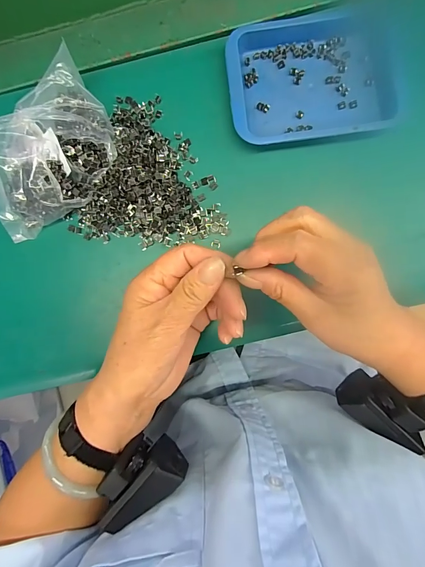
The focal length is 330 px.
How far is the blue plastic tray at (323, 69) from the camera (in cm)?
31.8
